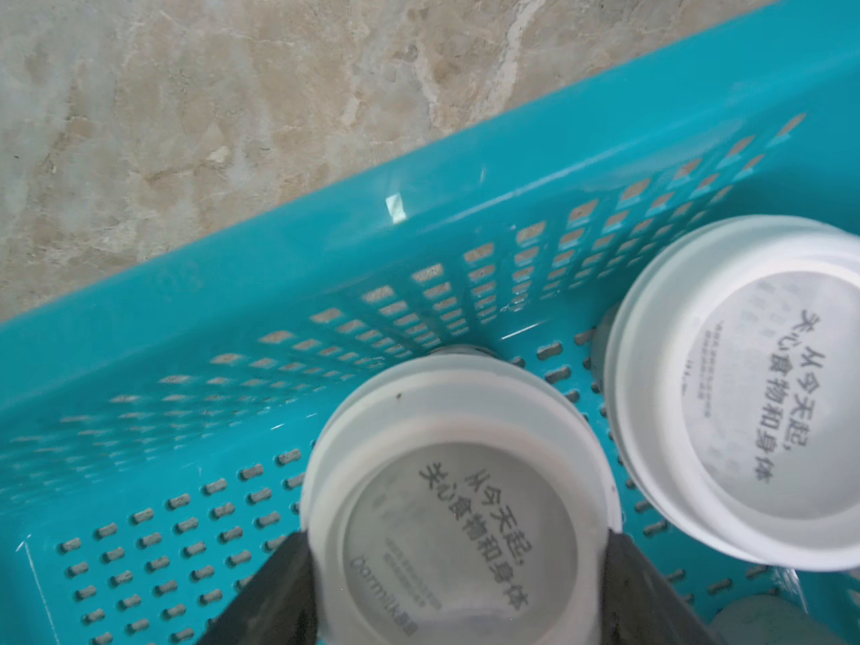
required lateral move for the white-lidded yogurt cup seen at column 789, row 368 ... Right.
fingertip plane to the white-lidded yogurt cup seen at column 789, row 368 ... 1.2 centimetres.
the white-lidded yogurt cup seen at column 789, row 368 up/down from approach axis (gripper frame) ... 3.4 centimetres up.
